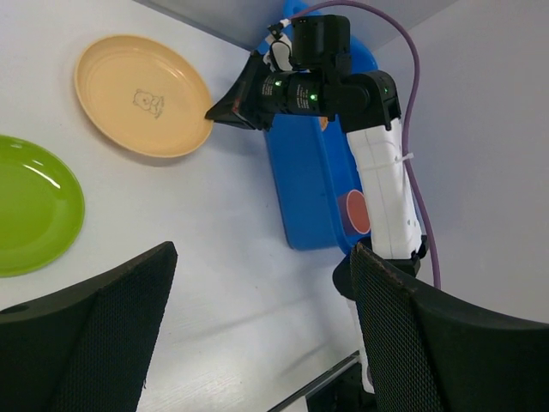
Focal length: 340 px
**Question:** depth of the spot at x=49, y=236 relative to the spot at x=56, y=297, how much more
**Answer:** 28.9 cm

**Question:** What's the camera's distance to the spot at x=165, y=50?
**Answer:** 54.0 cm

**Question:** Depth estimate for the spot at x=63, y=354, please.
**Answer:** 7.0 cm

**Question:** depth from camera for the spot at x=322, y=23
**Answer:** 39.7 cm

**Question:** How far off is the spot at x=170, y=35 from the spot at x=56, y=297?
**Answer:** 61.1 cm

